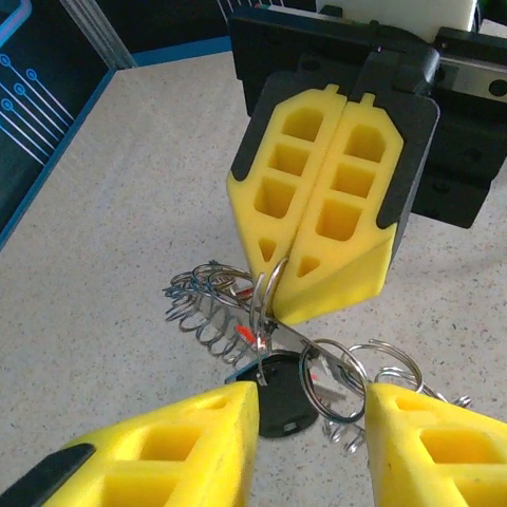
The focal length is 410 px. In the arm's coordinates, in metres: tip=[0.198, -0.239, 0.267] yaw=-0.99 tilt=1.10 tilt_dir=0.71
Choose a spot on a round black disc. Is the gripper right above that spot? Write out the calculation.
Round black disc: pixel (281, 399)
Where the gripper would land: (405, 497)
Gap right in the image ~ -0.014 m
Gap up in the image ~ 0.007 m
Image right, in the arm's axes = (cos(yaw), sin(yaw)) = (cos(-0.99), sin(-0.99)) = (0.549, -0.836)
Image up, in the arm's axes = (-sin(yaw), cos(yaw)) = (0.836, 0.549)
Move = gap right * image right + gap up * image up = -0.014 * (0.549, -0.836) + 0.007 * (0.836, 0.549) = (-0.002, 0.016) m
New position = tip + move = (0.198, -0.239) + (-0.002, 0.016) = (0.196, -0.223) m
Length of the move = sqrt((-0.002)**2 + 0.016**2) = 0.016 m
Lined up (within 0.02 m)? 0.016 < 0.02, so yes
